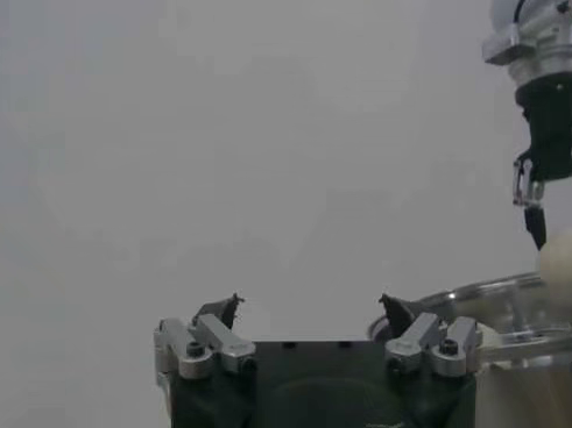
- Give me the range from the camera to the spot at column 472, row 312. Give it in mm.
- 493 millimeters
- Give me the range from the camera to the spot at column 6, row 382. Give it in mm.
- 615 millimeters
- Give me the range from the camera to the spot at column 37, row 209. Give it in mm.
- 638 millimeters
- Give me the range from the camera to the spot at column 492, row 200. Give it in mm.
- 736 millimeters
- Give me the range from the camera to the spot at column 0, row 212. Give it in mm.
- 631 millimeters
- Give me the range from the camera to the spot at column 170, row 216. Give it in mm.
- 659 millimeters
